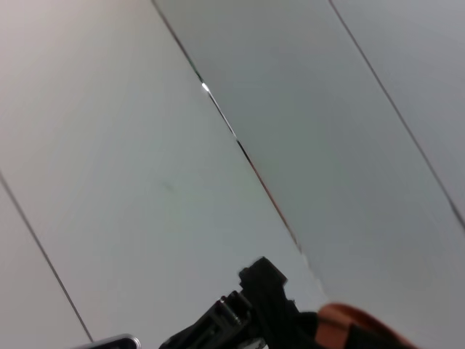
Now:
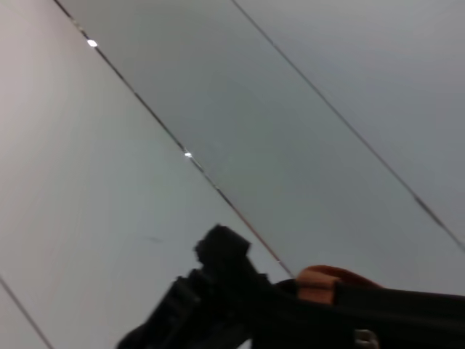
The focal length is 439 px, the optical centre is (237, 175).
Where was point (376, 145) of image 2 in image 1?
[427, 147]
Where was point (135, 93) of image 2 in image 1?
[175, 29]
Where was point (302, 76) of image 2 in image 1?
[364, 55]
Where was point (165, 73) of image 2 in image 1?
[212, 15]
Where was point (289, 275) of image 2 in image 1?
[295, 247]
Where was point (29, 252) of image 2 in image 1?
[44, 174]
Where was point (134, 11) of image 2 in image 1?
out of view
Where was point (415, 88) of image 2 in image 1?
out of view
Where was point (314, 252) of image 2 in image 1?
[327, 233]
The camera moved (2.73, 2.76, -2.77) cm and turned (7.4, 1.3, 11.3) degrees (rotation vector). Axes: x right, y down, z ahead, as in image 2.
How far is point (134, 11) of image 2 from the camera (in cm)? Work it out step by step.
Same point in image 1: out of view, so can't triangulate
Depth ≈ 72.9 cm
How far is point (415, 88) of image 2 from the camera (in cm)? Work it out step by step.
Same point in image 1: out of view, so can't triangulate
Depth ≈ 43.0 cm
